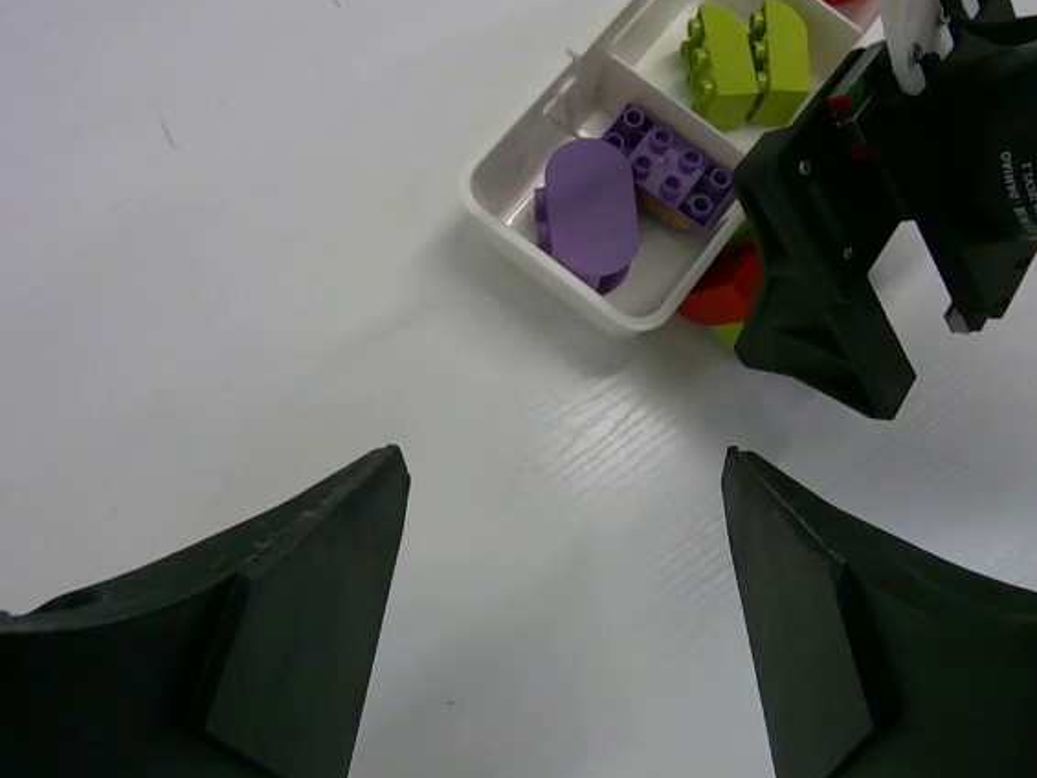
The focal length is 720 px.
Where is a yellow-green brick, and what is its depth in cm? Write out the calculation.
Position in the image: (777, 24)
Endpoints: (755, 62), (808, 62)
Size in the image = 808 − 755 = 53 px
Actual size ≈ 2.4 cm
Depth = focal length × actual size / size in the image = 720 × 2.4 / 53 = 32.6 cm
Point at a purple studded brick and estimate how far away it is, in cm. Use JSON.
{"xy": [584, 208], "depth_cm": 30.6}
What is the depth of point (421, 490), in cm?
30.9
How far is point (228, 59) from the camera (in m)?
0.34
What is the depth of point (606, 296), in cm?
33.2
